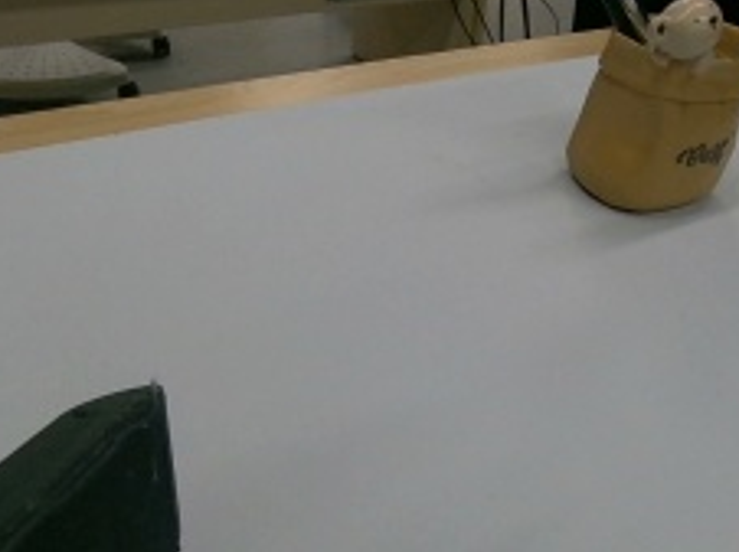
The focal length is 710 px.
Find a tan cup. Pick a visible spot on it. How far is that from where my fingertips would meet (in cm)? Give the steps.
Where the fingertips would meet: at (476, 422), depth ≈ 11.4 cm
Tan cup: at (652, 138), depth ≈ 34.0 cm
Forward = object depth − fingertip depth = 34.0 − 11.4 = 22.6 cm
Right of the fingertips ≈ 10.4 cm
Down from the fingertips ≈ -12.1 cm
Distance = √(forward² + right² + down²) = √(22.6² + 10.4² + (-12.1)²) = 27.7 cm
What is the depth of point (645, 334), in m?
0.296
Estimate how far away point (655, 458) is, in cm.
24.5
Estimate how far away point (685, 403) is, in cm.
26.6
